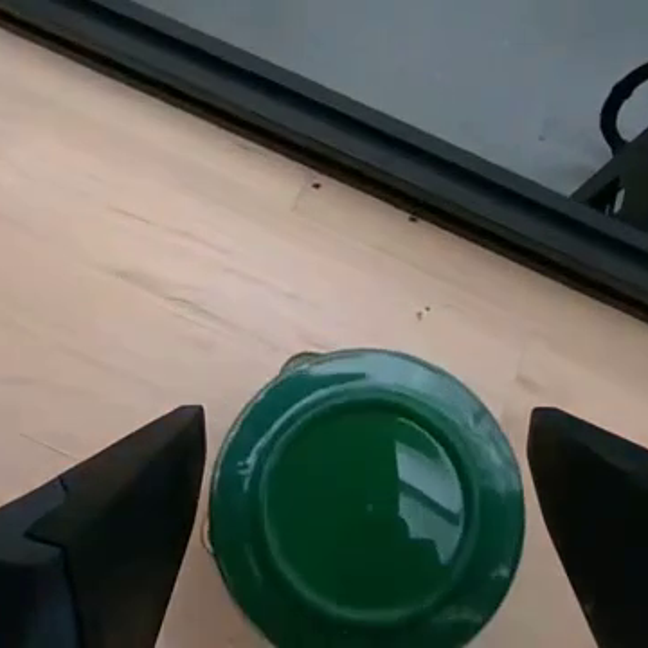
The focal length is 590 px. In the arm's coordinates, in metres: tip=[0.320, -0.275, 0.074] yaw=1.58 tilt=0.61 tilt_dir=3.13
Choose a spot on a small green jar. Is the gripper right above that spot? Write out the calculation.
Small green jar: pixel (366, 495)
Spot straight below the gripper: (367, 426)
Offset right in the image ≈ -0.003 m
Offset up in the image ≈ -0.012 m
Image right, in the arm's axes = (cos(yaw), sin(yaw)) = (cos(1.58), sin(1.58)) = (-0.009, 1.000)
Image up, in the arm's axes = (-sin(yaw), cos(yaw)) = (-1.000, -0.009)
Move = offset right × image right + offset up × image up = -0.003 × (-0.009, 1.000) + (-0.012) × (-1.000, -0.009) = (0.012, -0.003) m
New position = tip + move = (0.320, -0.275) + (0.012, -0.003) = (0.332, -0.278) m
Length of the move = √(0.012² + (-0.003)²) = 0.012 m
Lined up (within 0.02 m)? 0.012 < 0.02, so yes
